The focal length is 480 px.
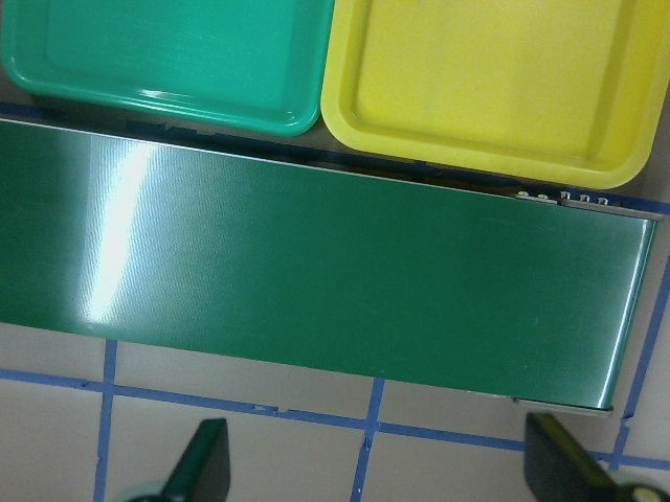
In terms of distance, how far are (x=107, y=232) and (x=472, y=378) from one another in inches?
11.70

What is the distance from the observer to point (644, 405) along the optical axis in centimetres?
45.2

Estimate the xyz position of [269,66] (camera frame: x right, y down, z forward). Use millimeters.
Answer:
(-59, -149, 396)

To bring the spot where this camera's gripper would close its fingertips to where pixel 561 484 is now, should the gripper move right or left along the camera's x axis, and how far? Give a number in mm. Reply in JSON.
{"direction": "right", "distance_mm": 45}

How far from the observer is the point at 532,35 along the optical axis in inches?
15.46

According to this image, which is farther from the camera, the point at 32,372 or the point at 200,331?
the point at 32,372

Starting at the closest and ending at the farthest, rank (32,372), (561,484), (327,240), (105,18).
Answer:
(561,484)
(327,240)
(105,18)
(32,372)

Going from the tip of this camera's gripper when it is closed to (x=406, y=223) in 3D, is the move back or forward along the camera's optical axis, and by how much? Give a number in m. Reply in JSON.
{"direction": "forward", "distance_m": 0.195}

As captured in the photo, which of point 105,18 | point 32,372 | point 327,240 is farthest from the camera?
point 32,372

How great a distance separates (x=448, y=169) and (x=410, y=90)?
7.3cm

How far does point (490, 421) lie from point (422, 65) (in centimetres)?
32.7

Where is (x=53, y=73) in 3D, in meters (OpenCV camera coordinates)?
(-0.233, -0.141, 0.390)

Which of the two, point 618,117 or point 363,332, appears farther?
point 618,117

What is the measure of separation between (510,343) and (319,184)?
189mm

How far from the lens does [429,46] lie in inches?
15.50

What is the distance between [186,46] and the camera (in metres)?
0.39

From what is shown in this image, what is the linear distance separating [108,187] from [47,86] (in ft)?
0.35

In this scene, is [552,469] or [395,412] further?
[395,412]

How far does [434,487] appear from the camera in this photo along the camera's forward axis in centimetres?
46.5

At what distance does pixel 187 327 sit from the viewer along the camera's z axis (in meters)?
0.37

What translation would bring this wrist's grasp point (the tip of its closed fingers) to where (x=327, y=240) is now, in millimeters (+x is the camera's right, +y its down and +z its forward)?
(-21, -66, 198)

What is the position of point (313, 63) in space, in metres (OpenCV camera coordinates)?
(-0.022, -0.145, 0.381)

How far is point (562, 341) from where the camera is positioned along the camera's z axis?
0.37 m

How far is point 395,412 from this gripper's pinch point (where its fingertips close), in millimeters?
308

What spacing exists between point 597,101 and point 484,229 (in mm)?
160

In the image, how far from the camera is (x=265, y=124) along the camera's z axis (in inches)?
15.04

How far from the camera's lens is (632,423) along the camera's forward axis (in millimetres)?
455
